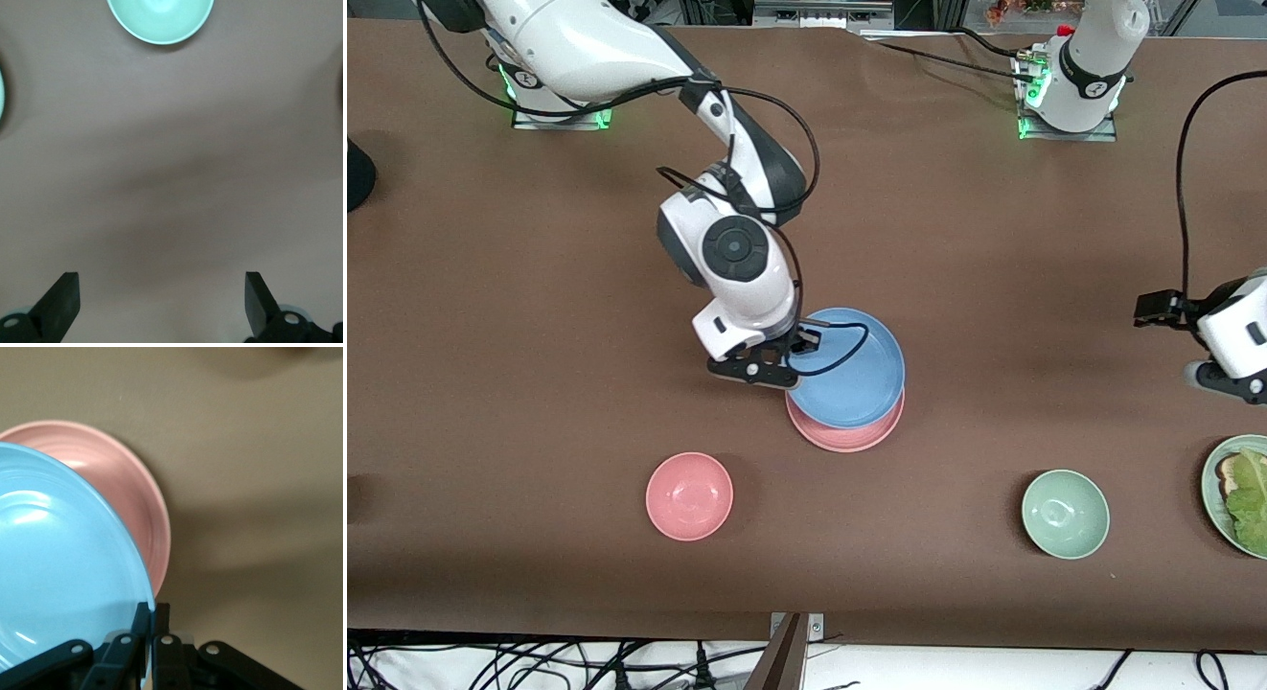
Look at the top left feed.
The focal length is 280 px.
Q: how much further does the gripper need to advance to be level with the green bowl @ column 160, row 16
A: Approx. 24.2 cm.
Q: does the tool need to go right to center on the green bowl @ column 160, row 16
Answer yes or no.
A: No
